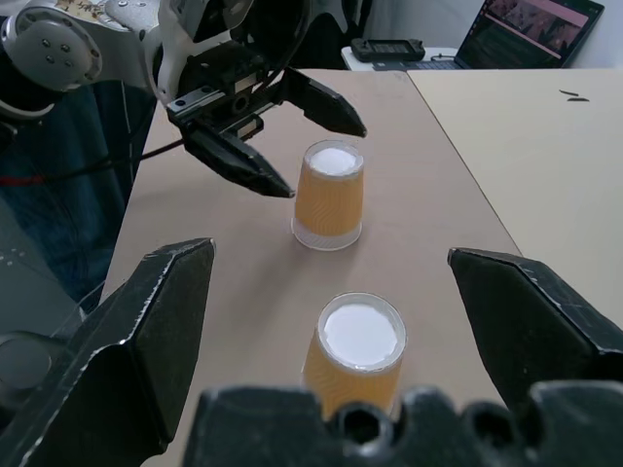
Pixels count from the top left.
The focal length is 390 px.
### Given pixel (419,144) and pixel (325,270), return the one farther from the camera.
That's pixel (419,144).

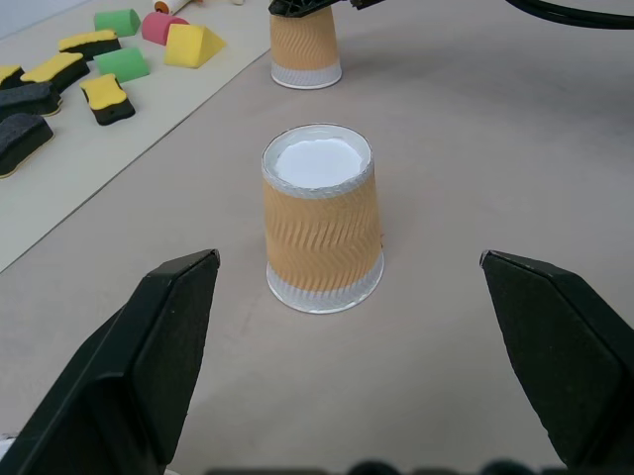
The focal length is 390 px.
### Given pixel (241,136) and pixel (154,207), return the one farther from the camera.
That's pixel (241,136).

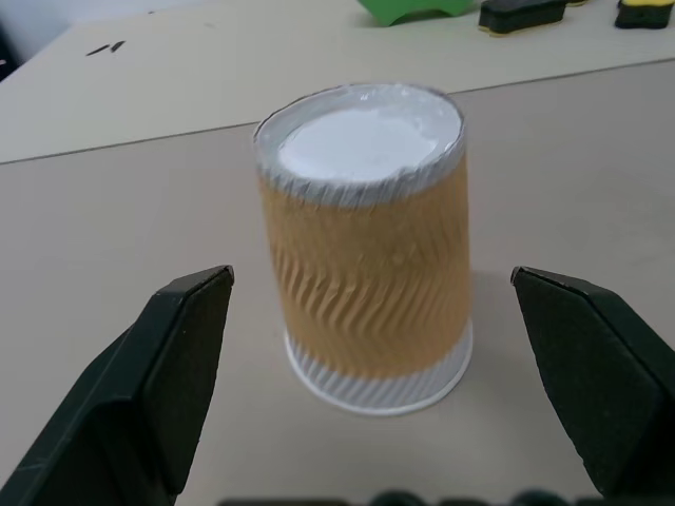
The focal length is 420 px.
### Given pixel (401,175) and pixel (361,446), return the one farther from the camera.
That's pixel (361,446).

